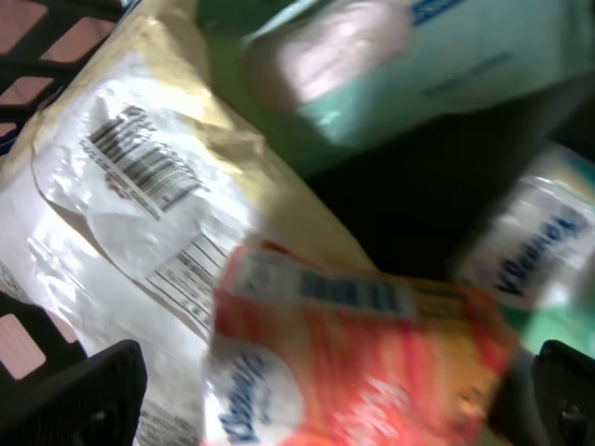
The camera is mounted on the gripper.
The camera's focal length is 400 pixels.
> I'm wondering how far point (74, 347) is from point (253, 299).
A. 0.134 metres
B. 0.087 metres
A.
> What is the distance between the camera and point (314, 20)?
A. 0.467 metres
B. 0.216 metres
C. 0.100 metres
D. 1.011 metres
C.
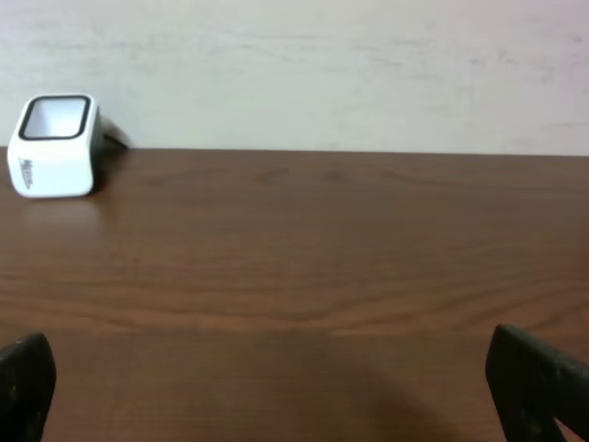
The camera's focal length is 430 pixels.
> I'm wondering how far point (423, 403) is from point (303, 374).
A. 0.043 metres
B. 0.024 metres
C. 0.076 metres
C.
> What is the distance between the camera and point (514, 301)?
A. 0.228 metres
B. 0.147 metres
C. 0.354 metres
C.
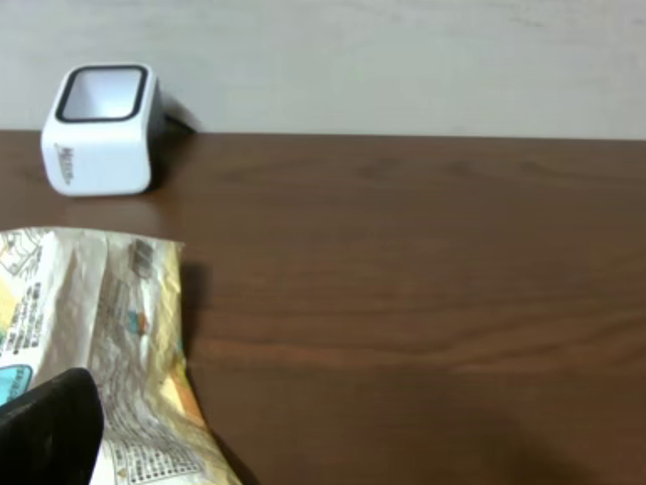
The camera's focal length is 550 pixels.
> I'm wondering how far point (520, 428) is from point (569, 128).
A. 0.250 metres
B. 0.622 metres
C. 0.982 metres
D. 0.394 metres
D.
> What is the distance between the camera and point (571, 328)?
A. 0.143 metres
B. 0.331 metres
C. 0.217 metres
B.
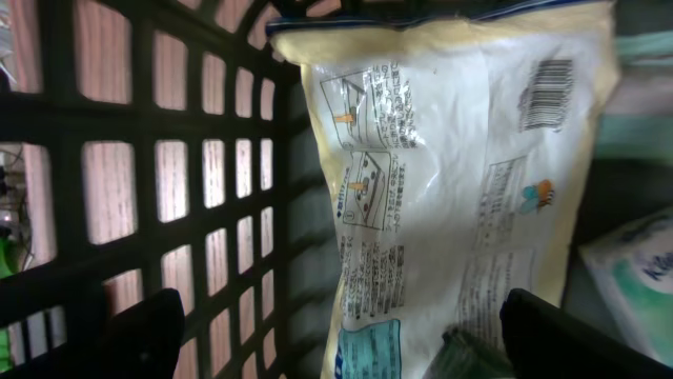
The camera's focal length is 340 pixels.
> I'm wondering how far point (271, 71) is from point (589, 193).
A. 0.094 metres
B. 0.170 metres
B.
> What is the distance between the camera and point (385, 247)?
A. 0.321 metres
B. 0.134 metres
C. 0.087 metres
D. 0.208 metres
B.
